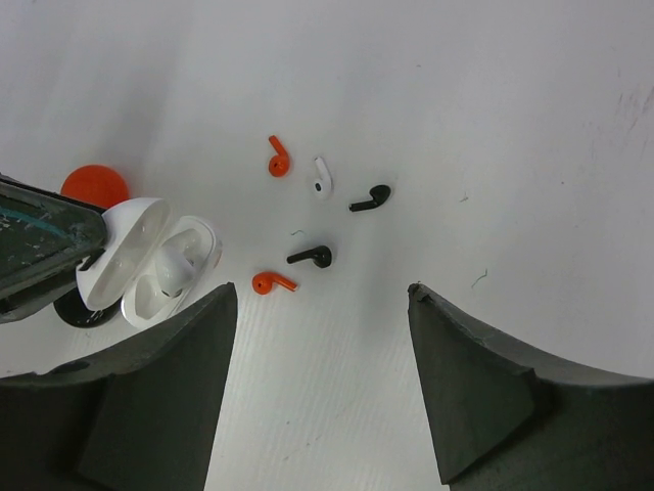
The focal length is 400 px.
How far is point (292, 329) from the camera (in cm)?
29.0
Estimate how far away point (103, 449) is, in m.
0.063
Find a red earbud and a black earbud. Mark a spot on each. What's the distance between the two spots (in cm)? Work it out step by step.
Red earbud: at (264, 280), depth: about 28.5 cm
Black earbud: at (380, 193), depth: about 28.6 cm
Difference in the image plane: about 10.4 cm
Depth difference = 28.6 - 28.5 = 0.1 cm
Distance = sqrt(difference in the image plane^2 + depth difference^2) = sqrt(10.4^2 + 0.1^2) = 10.4 cm
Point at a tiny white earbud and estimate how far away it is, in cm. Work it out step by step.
Location: (176, 271)
Opposite edges: (155, 256), (185, 286)
Size in pixels = sqrt((185 - 155)^2 + (286 - 256)^2) = 42 px
True size: about 1.5 cm
Depth = focal length * true size / size in pixels = 400 * 1.5 / 42 = 14.3 cm
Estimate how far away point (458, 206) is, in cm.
29.0
